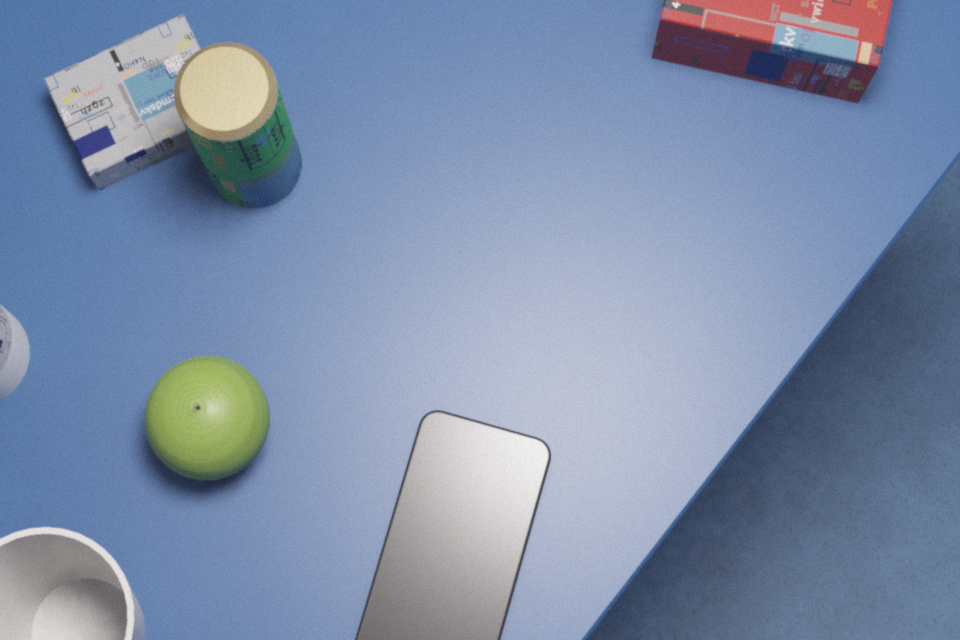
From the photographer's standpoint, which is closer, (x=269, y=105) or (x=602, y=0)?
(x=269, y=105)

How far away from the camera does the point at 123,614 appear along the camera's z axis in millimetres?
1036

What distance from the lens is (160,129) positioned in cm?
106.8

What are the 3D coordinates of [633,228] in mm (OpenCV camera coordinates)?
(88, -52, 1085)

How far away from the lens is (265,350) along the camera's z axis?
107.1cm

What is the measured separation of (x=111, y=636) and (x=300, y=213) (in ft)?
0.851

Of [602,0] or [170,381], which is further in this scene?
[602,0]

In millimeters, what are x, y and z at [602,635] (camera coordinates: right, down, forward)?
(114, 294, 1763)

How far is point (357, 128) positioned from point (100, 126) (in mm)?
146

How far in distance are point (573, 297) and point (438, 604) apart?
0.189m

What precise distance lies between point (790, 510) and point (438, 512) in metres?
0.812

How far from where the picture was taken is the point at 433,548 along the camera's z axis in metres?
1.038

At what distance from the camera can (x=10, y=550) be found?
37.64 inches

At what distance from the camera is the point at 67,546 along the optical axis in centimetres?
96.9

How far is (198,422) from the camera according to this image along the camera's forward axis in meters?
1.000

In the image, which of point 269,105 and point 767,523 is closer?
point 269,105

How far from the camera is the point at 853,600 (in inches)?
69.60
